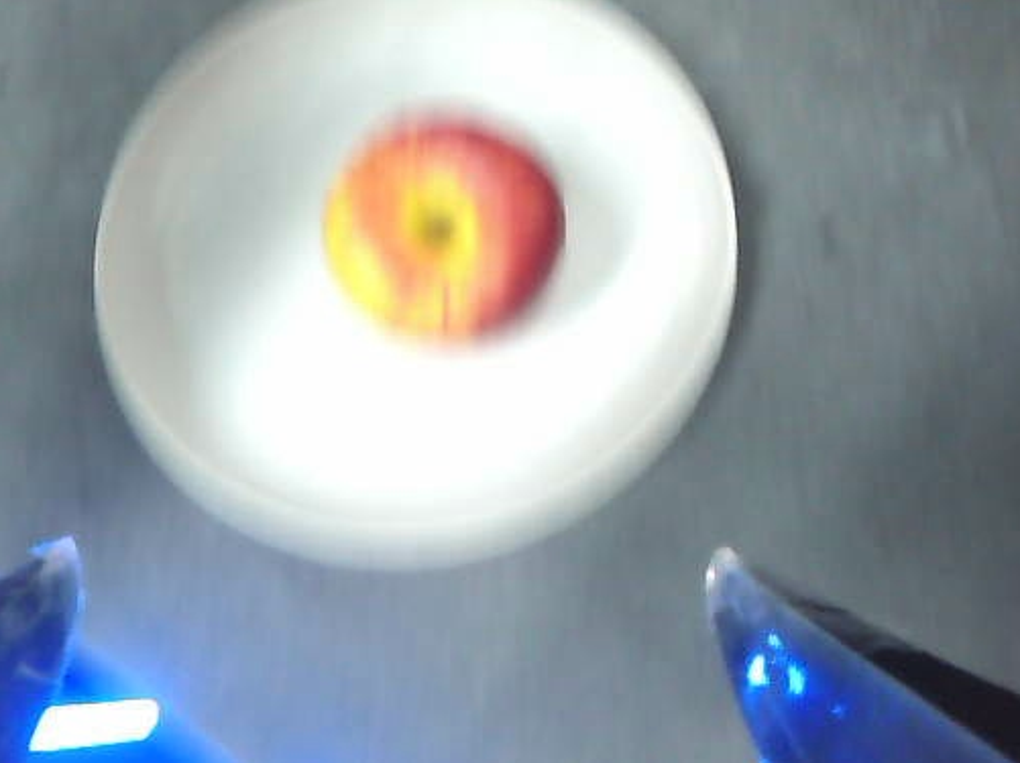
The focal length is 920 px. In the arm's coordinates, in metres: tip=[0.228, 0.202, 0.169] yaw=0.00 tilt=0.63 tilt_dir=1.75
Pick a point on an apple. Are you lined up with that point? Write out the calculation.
Apple: at (446, 216)
Spot straight below the gripper: (459, 604)
Gap right in the picture: about 0.000 m
Gap up in the picture: about 0.098 m
Picture right, in the arm's axes = (cos(yaw), sin(yaw)) = (cos(0.00), sin(0.00)) = (1.000, 0.000)
Picture up, in the arm's axes = (-sin(yaw), cos(yaw)) = (0.000, 1.000)
Move = gap right * picture right + gap up * picture up = 0.000 * (1.000, 0.000) + 0.098 * (0.000, 1.000) = (0.000, 0.098) m
Goal = tip + move = (0.228, 0.202) + (0.000, 0.098) = (0.228, 0.300) m
Distance to move = sqrt(0.000^2 + 0.098^2) = 0.098 m
Lined up (within 0.02 m)? 0.098 >= 0.02, so no
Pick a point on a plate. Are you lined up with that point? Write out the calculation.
Plate: at (341, 440)
Spot straight below the gripper: (459, 604)
Gap right in the picture: about -0.039 m
Gap up in the picture: about 0.051 m
Picture right, in the arm's axes = (cos(yaw), sin(yaw)) = (cos(0.00), sin(0.00)) = (1.000, 0.000)
Picture up, in the arm's axes = (-sin(yaw), cos(yaw)) = (0.000, 1.000)
Move = gap right * picture right + gap up * picture up = -0.039 * (1.000, 0.000) + 0.051 * (0.000, 1.000) = (-0.039, 0.051) m
Goal = tip + move = (0.228, 0.202) + (-0.039, 0.051) = (0.189, 0.253) m
Distance to move = sqrt((-0.039)^2 + 0.051^2) = 0.064 m
Lined up (within 0.02 m)? 0.064 >= 0.02, so no
